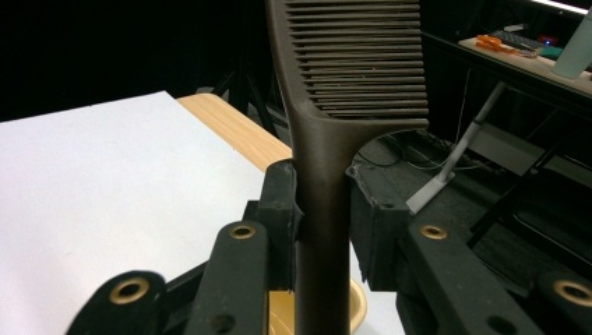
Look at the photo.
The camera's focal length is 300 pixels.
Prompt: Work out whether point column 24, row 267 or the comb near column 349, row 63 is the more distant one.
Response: point column 24, row 267

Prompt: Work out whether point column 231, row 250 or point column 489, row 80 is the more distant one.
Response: point column 489, row 80

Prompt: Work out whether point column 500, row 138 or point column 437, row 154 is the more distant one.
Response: point column 437, row 154

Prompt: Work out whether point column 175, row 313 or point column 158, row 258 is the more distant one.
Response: point column 158, row 258

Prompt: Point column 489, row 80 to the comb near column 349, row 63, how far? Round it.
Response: 163 cm

